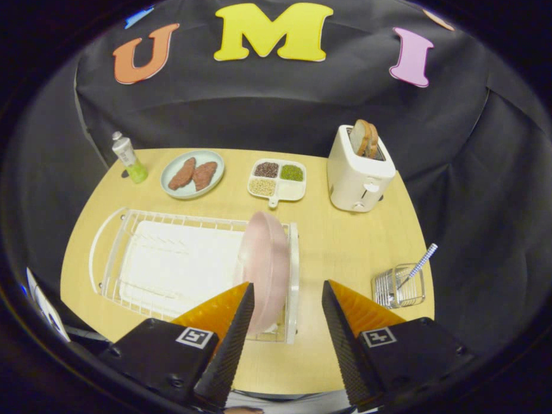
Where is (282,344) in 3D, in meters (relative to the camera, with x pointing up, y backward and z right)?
(-0.308, -0.280, 0.006)

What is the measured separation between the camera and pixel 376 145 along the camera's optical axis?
1.316 ft

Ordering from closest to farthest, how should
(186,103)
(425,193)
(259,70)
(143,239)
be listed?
1. (143,239)
2. (259,70)
3. (186,103)
4. (425,193)

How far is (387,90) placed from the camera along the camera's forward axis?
45.1 centimetres

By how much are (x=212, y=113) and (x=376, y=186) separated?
1.969 ft

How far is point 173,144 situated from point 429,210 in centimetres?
129.7

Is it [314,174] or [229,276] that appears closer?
[229,276]

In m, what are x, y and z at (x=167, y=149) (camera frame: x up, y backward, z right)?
(0.273, -0.666, -0.454)

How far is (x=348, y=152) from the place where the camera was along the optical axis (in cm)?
40.9

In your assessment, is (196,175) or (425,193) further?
(425,193)

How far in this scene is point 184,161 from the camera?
59.1cm

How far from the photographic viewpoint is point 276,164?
1.955 feet

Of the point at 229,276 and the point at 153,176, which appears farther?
the point at 153,176

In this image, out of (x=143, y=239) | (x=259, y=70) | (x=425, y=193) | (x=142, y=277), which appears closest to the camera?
(x=142, y=277)

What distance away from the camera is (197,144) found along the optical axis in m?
0.707

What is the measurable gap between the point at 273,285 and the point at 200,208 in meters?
0.364

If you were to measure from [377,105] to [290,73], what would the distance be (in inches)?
12.90

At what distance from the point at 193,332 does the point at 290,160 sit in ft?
2.070

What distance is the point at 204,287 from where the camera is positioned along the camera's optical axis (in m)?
0.341

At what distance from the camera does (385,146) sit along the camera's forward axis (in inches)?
26.36

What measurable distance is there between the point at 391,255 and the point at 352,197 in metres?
0.207

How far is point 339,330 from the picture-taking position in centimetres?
7.9

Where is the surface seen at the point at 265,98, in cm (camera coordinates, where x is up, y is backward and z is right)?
(41.5, -54.4, -4.1)
